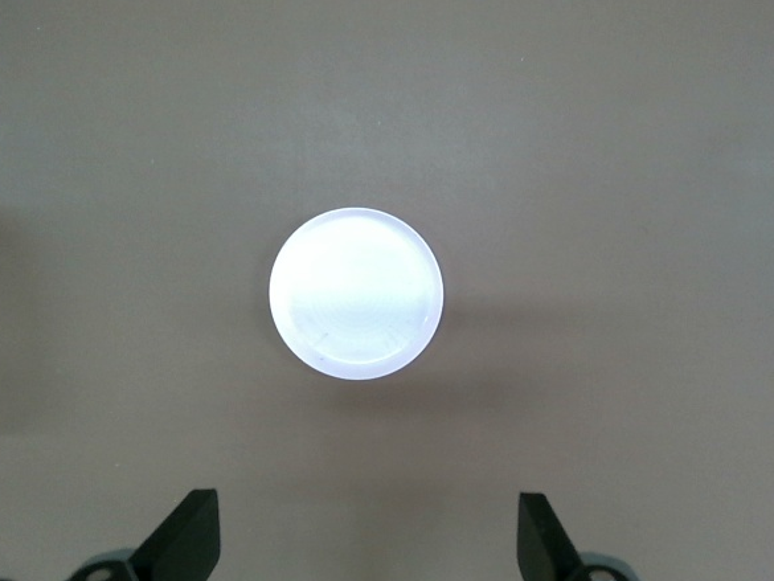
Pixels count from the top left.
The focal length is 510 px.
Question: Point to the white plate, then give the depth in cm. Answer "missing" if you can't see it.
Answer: <356, 293>, 55.9 centimeters

